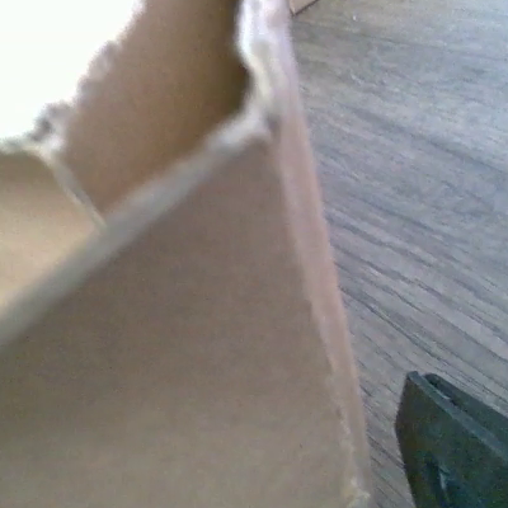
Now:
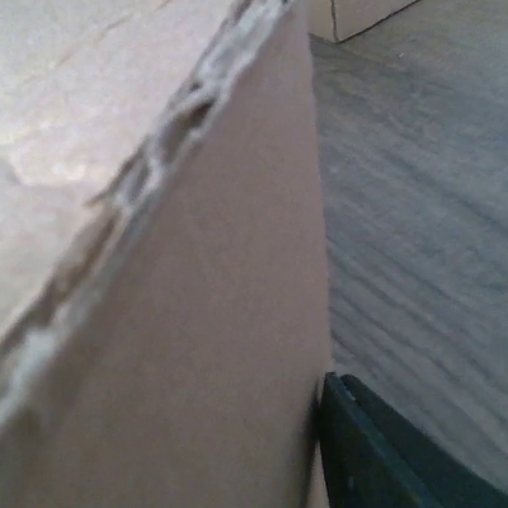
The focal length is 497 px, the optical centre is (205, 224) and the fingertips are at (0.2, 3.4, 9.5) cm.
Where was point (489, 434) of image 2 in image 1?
[485, 344]
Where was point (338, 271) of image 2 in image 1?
[327, 223]
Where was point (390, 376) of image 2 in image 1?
[388, 309]
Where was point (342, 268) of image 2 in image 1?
[329, 220]
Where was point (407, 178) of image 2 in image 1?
[376, 129]
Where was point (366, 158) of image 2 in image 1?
[335, 116]
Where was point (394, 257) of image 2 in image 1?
[375, 202]
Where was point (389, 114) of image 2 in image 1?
[350, 74]
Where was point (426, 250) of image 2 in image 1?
[404, 191]
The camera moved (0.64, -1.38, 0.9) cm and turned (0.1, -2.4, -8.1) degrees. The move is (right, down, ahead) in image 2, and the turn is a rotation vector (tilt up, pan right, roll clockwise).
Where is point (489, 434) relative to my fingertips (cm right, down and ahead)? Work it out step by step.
Match in image 1: (485, 344)
Lens distortion: small
With the camera's turn undone = (485, 344) rotated by (-0.1, 2.4, 8.1) degrees = (493, 389)
Parallax in y = 389 - 434 = -45 px
Pixels from centre = 389 - 224 = 165 px
Depth = (focal length × move down - pixels from centre × move ahead) / parallax = (497 × (-1.38) - 165 × 0.9) / (-45) = (-685.86 - 148.5) / (-45) = -834.36 / (-45) = 18.5 cm
Right of the camera ≈ 10.7 cm
Down from the camera ≈ 7.9 cm
From the fingertips = (right, down, depth) - fingertips = (10.7, 7.9, 18.5) - (0.2, 3.4, 9.5) = (10.5, 4.5, 9.0) cm
Between the fingers? no
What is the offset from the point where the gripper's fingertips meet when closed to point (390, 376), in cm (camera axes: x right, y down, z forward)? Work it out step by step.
Match in image 1: (388, 309)
Lens distortion: small
With the camera's turn undone = (388, 309) rotated by (-0.1, 2.4, 8.1) degrees = (398, 338)
Parallax in y = 338 - 376 = -38 px
Pixels from centre = 338 - 224 = 114 px
Depth = (focal length × move down - pixels from centre × move ahead) / parallax = (497 × (-1.38) - 114 × 0.9) / (-38) = (-685.86 - 102.6) / (-38) = -788.46 / (-38) = 20.7 cm
Right of the camera = (x - centre x) × depth / focal length = (390 - 205) × 20.7 / 497 = 7.7 cm
Down from the camera = (y - centre y) × depth / focal length = (376 - 224) × 20.7 / 497 = 6.3 cm
From the fingertips = (right, down, depth) - fingertips = (7.7, 6.3, 20.7) - (0.2, 3.4, 9.5) = (7.5, 2.9, 11.2) cm
Between the fingers? no
